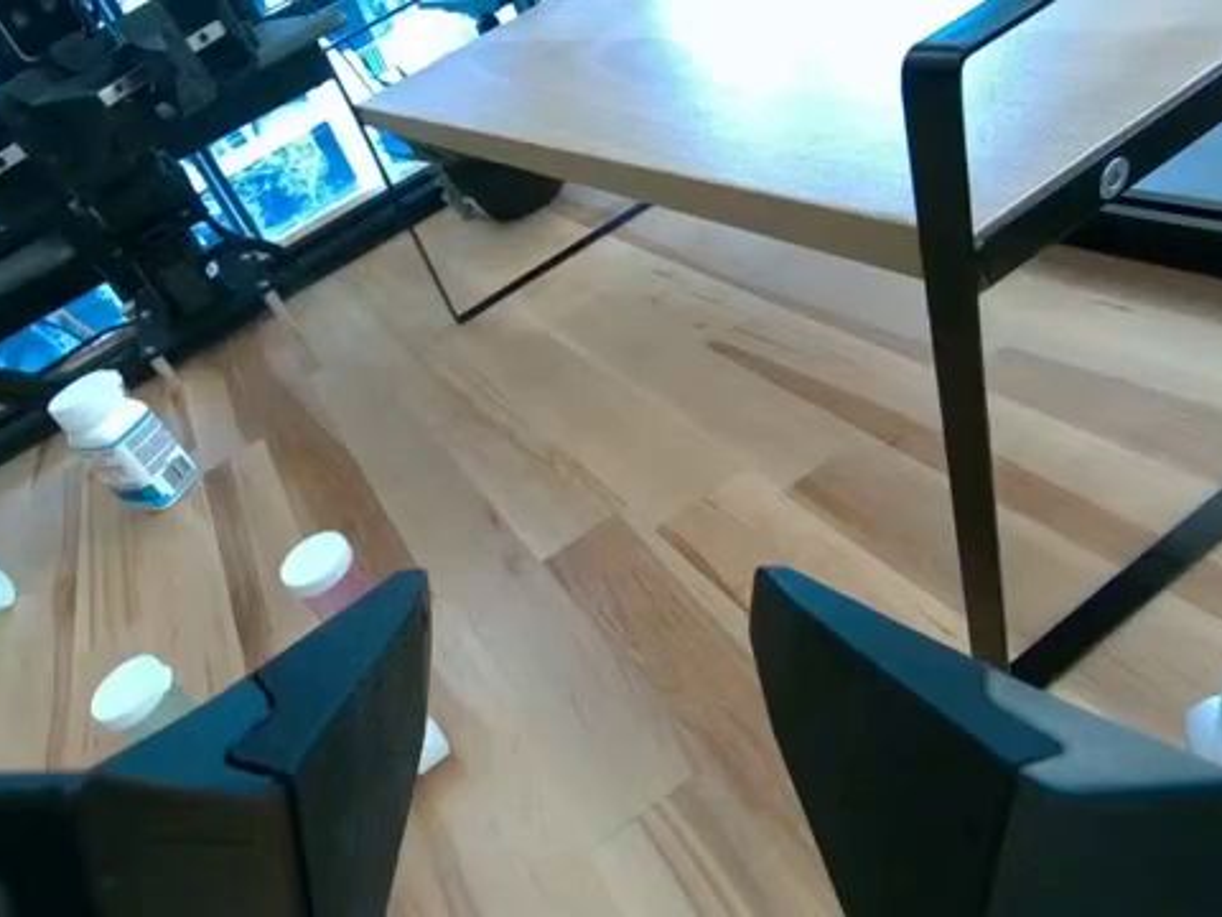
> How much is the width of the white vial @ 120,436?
Roughly 4.6 centimeters.
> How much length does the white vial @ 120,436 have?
Roughly 9.2 centimeters.
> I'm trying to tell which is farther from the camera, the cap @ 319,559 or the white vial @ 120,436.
The white vial.
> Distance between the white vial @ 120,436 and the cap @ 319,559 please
Roughly 23.8 centimeters.
